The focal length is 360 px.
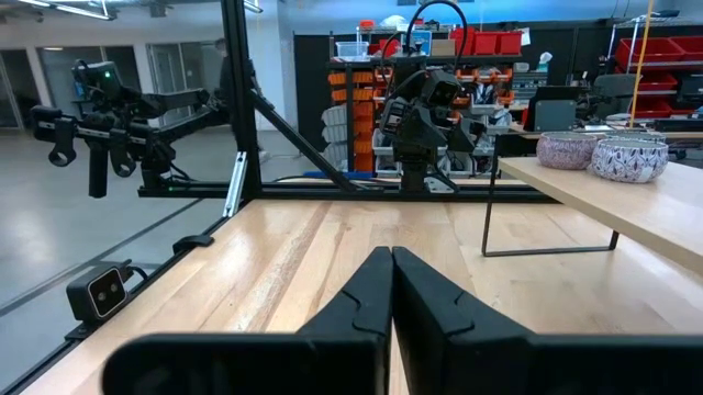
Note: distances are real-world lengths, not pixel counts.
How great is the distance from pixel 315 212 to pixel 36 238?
324.0 centimetres

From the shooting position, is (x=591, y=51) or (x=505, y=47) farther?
(x=591, y=51)

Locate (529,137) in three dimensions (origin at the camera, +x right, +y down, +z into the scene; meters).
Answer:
(1.070, -0.382, 2.129)

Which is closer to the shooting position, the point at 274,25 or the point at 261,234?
the point at 261,234

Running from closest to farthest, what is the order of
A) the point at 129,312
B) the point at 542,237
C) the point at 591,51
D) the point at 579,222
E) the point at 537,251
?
the point at 129,312 → the point at 537,251 → the point at 542,237 → the point at 579,222 → the point at 591,51

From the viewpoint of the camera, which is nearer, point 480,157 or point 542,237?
point 542,237

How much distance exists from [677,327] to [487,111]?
209.9cm

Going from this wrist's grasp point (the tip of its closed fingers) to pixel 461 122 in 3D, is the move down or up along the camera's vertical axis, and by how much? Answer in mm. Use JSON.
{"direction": "up", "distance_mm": 147}

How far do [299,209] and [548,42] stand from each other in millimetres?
4999

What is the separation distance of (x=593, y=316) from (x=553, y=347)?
17.36 inches

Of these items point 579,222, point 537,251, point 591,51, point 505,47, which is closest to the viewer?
point 537,251

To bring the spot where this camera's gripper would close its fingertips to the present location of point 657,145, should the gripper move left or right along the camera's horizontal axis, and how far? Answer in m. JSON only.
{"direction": "right", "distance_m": 0.292}

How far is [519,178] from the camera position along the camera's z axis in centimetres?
41.6

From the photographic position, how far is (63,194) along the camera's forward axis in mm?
3826

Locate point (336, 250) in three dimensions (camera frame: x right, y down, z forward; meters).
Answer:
(-0.025, 0.078, 0.554)

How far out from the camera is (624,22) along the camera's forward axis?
4.253m

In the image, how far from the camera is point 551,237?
0.577m

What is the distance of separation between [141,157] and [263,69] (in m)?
4.581

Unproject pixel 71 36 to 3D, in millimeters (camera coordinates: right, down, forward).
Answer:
(-3585, -2101, 4488)

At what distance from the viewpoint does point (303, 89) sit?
185.21 inches

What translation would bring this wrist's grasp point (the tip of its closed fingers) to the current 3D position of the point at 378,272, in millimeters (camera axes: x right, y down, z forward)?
(-4, -1, -24)

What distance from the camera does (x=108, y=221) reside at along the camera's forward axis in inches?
124.43

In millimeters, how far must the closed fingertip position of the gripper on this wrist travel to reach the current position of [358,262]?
414

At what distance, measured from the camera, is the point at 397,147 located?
0.734 m

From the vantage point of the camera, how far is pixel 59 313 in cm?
193.3

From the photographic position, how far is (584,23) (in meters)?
4.363

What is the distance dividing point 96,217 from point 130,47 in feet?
8.823
